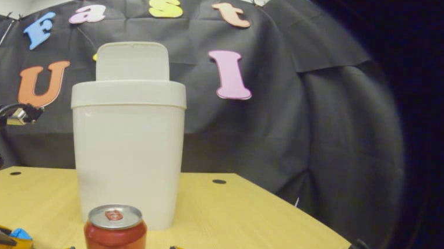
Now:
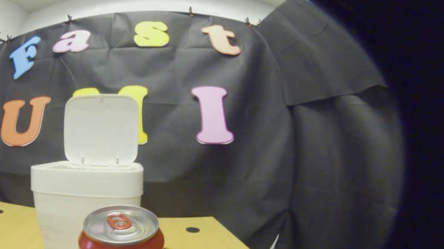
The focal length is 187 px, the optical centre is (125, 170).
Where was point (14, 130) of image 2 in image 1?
[32, 93]
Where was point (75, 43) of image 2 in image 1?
[91, 15]
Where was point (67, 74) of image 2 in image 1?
[86, 41]
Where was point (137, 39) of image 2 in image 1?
[152, 11]
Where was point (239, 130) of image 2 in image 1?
[255, 89]
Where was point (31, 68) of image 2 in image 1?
[47, 39]
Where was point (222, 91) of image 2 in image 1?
[237, 55]
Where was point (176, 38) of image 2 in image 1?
[189, 11]
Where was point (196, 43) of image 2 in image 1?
[208, 16]
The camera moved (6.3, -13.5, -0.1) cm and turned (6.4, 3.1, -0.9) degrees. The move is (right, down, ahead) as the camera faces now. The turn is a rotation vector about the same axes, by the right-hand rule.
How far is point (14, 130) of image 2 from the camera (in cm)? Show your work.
Match in image 1: (32, 93)
Lens distortion: too large to triangulate
Depth by eye ≈ 85.1 cm
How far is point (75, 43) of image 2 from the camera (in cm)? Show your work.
Match in image 1: (91, 15)
Lens distortion: too large to triangulate
Depth by eye ≈ 79.6 cm
